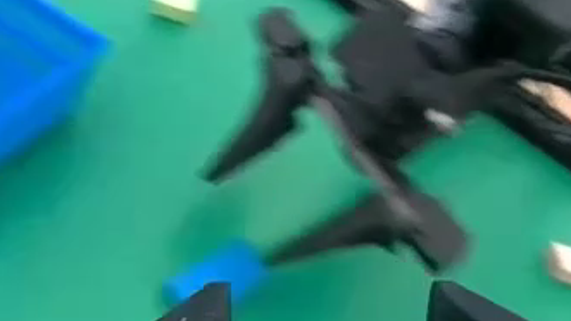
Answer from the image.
1. Please estimate how far the spot at [430, 164] lies from the blue block at [216, 270]. Measure in centimetres.
25.7 centimetres
2. Taking 22 centimetres as the threshold, is the blue block at [216, 270] beyond it from the camera?
yes
3. Tell me how far into the scene the spot at [349, 201] sits, measured from the camera. Measure in centimetres.
43.1 centimetres
4. What's the depth of the spot at [175, 126] in this frame, in centimetres?
41.4 centimetres
5. Say which is more distant from the camera: the spot at [430, 164] or the spot at [392, 156].
the spot at [430, 164]
6. Say how far the spot at [442, 95] is from the spot at [349, 201]. Measure in centimetres.
16.6 centimetres
7. What's the depth of the spot at [392, 28] in this frame, in centimetres?
27.6 centimetres
8. I'm checking: the spot at [437, 266] further than 37 centimetres from the camera?
no
